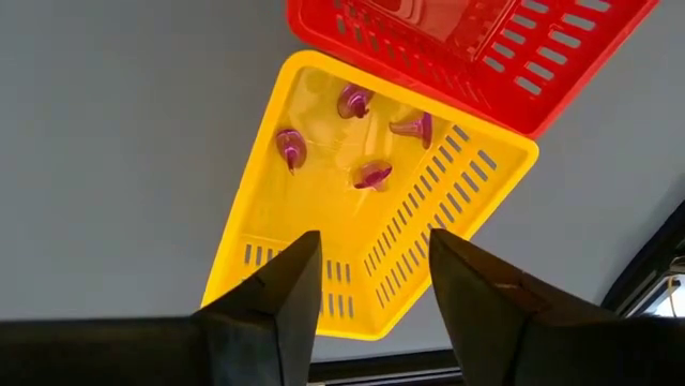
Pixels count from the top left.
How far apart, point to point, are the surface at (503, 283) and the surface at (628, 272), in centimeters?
approx. 34.4 centimeters
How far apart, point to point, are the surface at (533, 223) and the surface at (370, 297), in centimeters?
approx. 13.7 centimeters
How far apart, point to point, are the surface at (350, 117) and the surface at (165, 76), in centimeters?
approx. 9.1 centimeters
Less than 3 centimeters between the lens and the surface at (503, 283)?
no
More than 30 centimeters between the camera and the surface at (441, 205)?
no
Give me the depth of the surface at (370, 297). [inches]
approx. 9.2 inches
